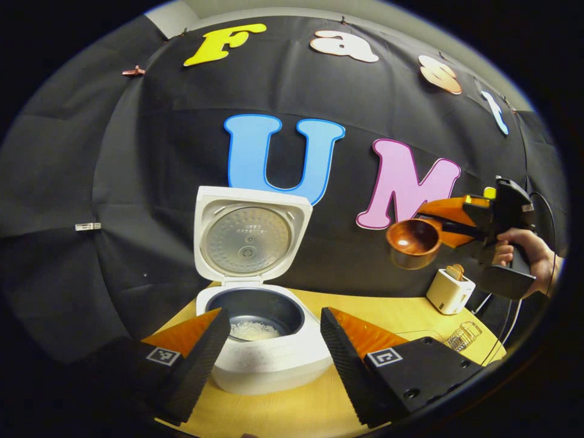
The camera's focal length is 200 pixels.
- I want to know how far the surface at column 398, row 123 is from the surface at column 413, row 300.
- About 81.1 cm, straight-line.
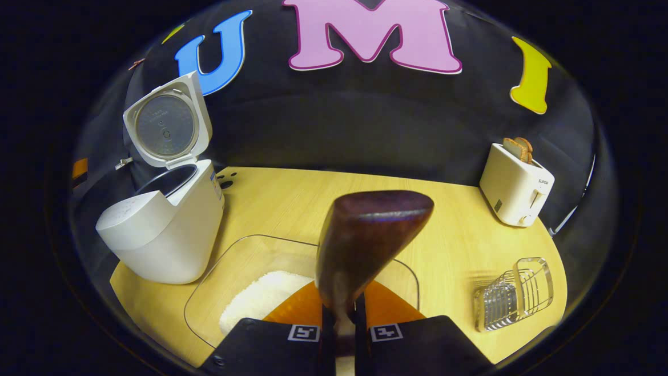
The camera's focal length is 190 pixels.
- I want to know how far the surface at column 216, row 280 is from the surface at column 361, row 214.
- About 29.5 cm, straight-line.
